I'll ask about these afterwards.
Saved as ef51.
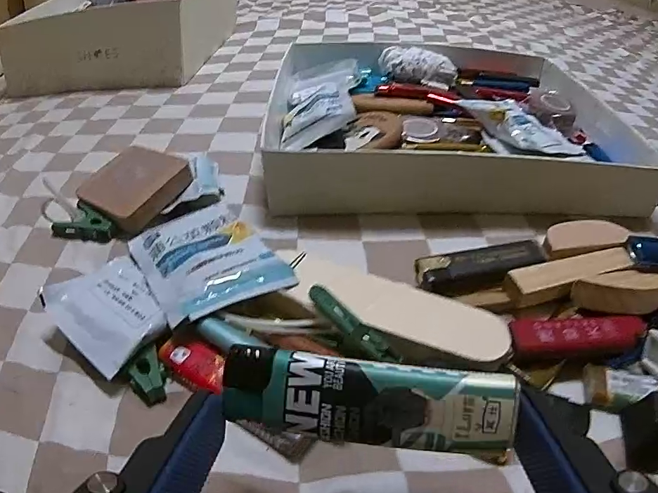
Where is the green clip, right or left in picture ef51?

Left

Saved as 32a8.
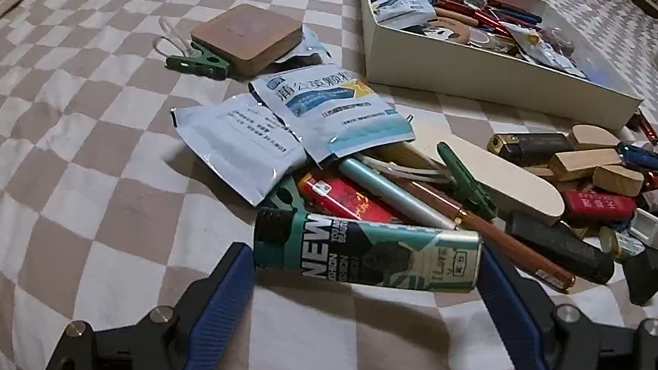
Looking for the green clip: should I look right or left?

Right

